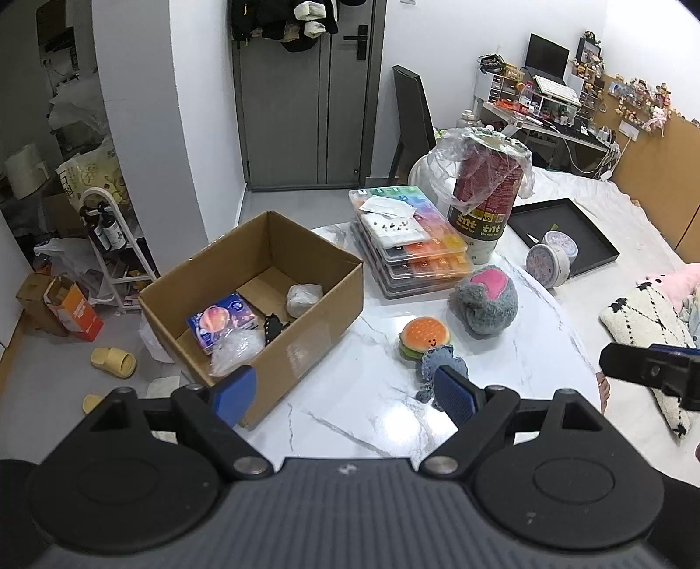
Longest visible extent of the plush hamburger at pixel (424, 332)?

2.4 in

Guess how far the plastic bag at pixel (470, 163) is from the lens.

15.5 in

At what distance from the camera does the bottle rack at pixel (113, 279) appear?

42.8 in

